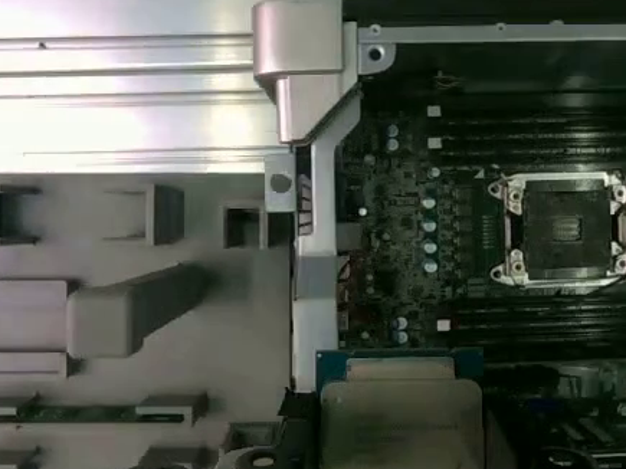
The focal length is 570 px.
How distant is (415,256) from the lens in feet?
1.22

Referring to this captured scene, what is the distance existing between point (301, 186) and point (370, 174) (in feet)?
0.46

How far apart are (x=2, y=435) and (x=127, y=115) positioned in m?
0.23

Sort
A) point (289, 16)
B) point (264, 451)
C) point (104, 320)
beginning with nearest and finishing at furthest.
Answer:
point (264, 451) → point (289, 16) → point (104, 320)

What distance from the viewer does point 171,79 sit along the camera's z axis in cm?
39.6

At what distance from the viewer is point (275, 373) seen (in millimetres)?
393

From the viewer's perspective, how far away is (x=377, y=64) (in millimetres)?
224

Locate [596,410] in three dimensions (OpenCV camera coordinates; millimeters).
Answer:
(189, 118, 370)

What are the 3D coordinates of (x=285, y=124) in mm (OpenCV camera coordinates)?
(-11, -45, 232)

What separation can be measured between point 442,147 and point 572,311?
0.14 meters

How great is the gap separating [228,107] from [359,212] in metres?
0.12

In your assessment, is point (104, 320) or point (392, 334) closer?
point (104, 320)

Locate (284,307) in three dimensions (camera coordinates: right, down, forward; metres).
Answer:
(-0.019, 0.049, 0.392)

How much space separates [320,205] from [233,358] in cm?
19.1

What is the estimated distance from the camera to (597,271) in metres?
0.36

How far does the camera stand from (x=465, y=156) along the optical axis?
36.7 cm

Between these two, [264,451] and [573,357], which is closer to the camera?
[264,451]

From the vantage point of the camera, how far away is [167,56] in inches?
15.57

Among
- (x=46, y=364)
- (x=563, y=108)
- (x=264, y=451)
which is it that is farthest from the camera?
(x=46, y=364)

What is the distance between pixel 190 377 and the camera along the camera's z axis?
1.304ft

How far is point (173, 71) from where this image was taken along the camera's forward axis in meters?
0.40

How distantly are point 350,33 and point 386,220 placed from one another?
0.562 ft

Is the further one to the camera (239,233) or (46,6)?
(46,6)
